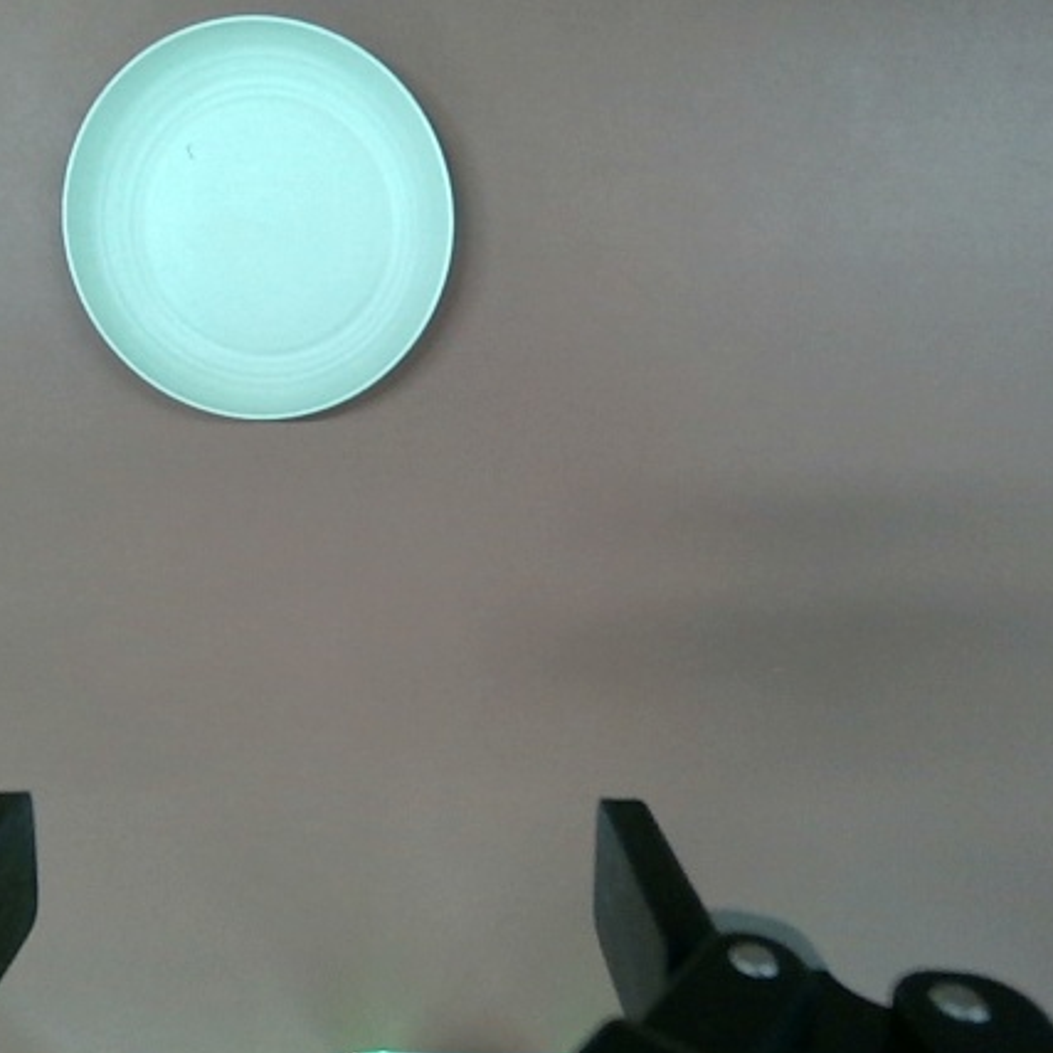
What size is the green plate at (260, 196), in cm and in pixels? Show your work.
Actual size: about 22.7 cm
Opposite edges: (258, 18), (258, 417)
Size in pixels = 417 - 18 = 399 px
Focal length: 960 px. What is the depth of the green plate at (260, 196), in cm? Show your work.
Depth = focal length * actual size / size in pixels = 960 * 22.7 / 399 = 54.6 cm
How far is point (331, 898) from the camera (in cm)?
65.9
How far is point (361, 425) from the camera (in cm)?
59.5
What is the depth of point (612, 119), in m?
0.554
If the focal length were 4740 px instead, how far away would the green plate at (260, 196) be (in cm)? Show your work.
Depth = focal length * actual size / size in pixels = 4740 * 22.7 / 399 = 269.7 cm
